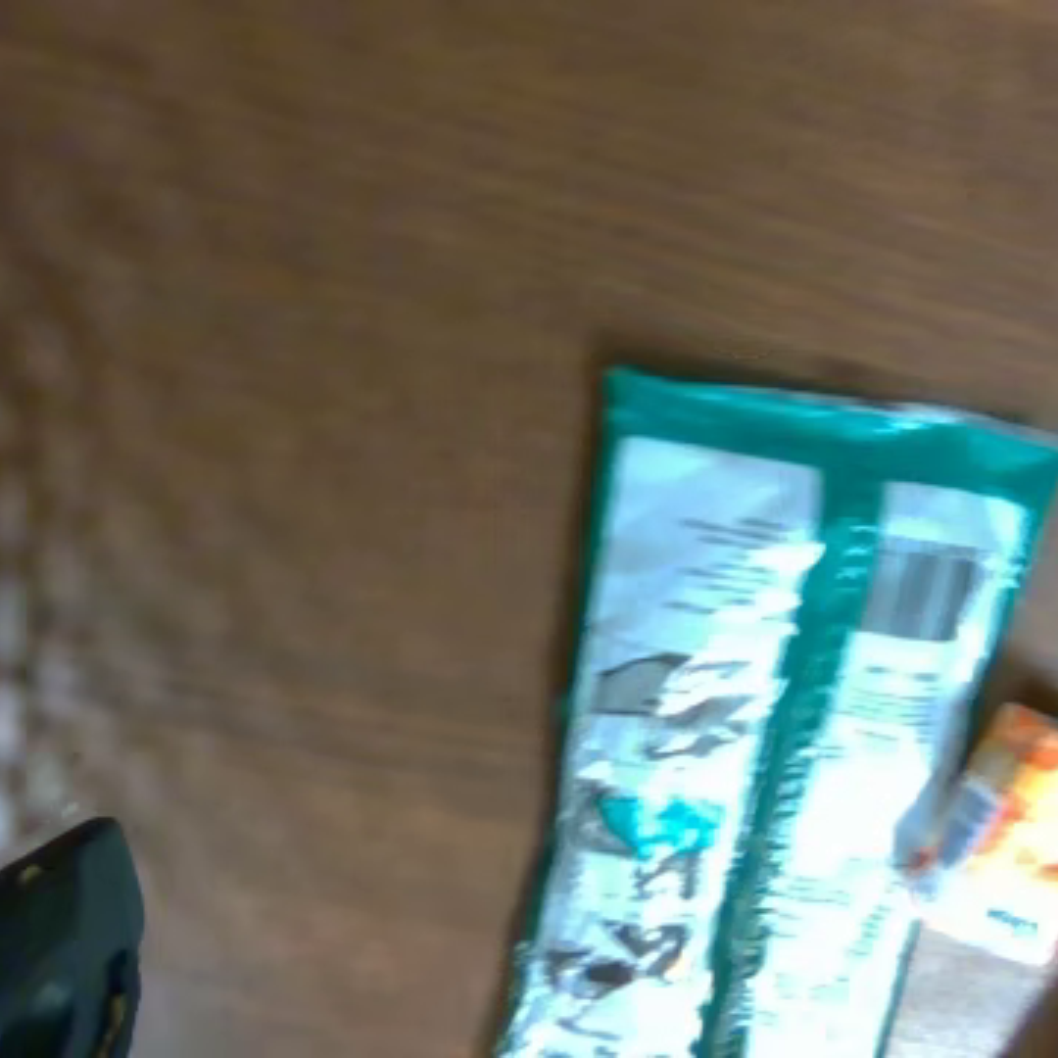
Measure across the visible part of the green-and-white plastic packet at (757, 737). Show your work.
True size ≈ 12.6 cm
Endpoints: (567, 707), (950, 769)
Apparent size = sqrt((950 - 567)^2 + (769 - 707)^2) = 388 px
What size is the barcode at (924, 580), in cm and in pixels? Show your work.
True size ≈ 3.0 cm
Endpoints: (913, 640), (932, 545)
Apparent size = sqrt((932 - 913)^2 + (640 - 545)^2) = 97 px
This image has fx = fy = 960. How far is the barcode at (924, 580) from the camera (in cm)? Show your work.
Depth = focal length * true size / apparent size = 960 * 3.0 / 97 = 29.7 cm
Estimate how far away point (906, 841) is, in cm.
31.3
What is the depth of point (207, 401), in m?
0.288
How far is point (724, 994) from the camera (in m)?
0.326
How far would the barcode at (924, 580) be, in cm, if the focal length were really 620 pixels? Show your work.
Depth = focal length * true size / apparent size = 620 * 3.0 / 97 = 19.2 cm
